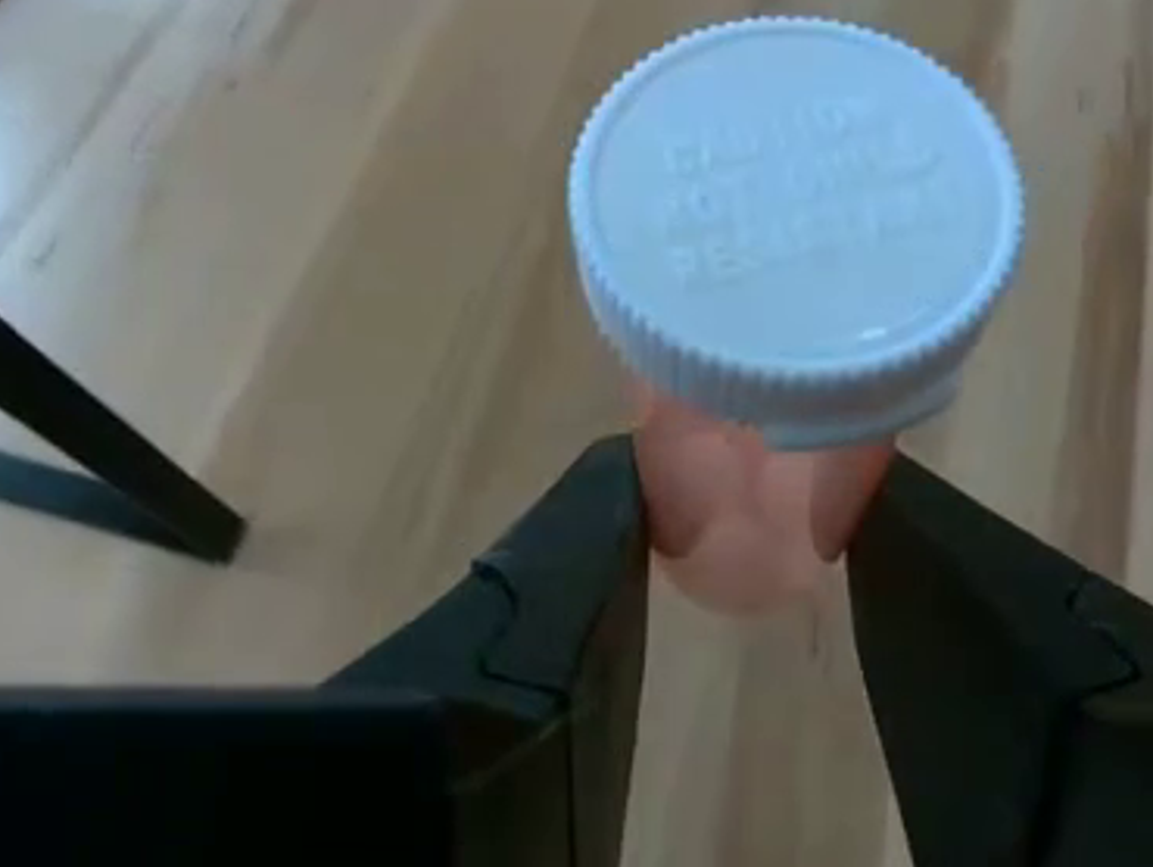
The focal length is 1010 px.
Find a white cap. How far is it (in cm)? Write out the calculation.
Pixel: (793, 182)
Edges: (587, 129), (989, 314)
Size in the image = √((989 − 587)² + (314 − 129)²) = 443 px
Actual size ≈ 2.6 cm
Depth = focal length × actual size / size in the image = 1010 × 2.6 / 443 = 5.9 cm
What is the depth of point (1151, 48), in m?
0.31
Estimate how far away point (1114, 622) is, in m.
0.07
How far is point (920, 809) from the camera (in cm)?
8.3
